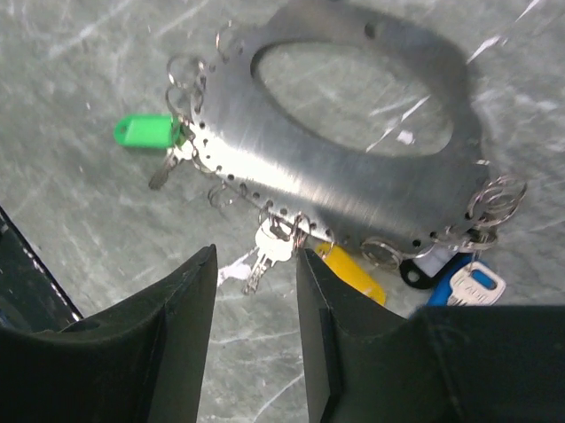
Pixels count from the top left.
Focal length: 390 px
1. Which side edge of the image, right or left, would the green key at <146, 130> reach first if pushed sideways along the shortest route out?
Left.
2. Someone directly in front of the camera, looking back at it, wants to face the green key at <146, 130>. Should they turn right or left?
Right.
